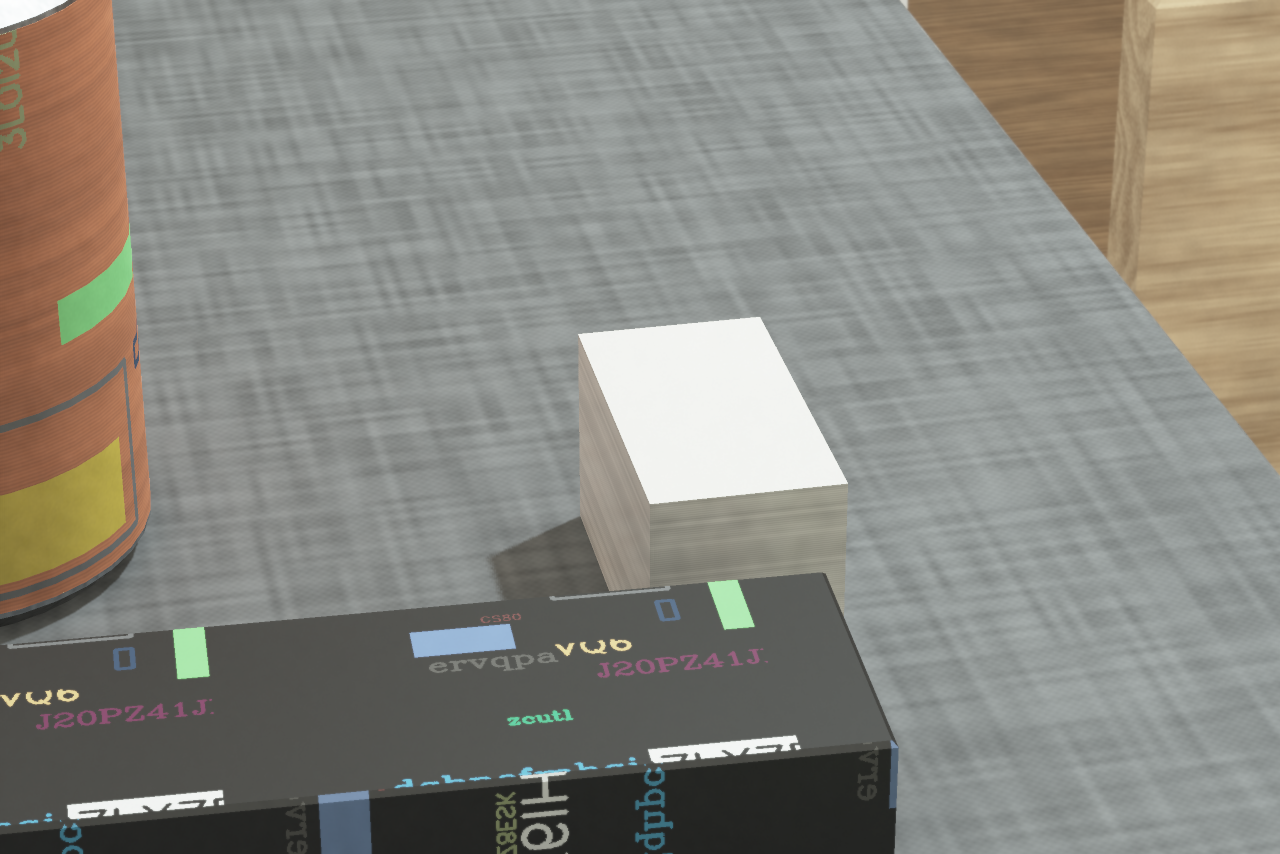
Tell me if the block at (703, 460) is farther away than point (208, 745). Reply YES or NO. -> YES
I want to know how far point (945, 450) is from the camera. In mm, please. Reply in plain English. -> Around 635 mm.
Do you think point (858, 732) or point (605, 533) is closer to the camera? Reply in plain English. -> Pretty sure it's point (858, 732).
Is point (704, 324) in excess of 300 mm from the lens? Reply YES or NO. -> YES
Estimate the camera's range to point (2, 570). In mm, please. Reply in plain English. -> 573 mm or so.
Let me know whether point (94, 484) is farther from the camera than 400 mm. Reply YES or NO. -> YES
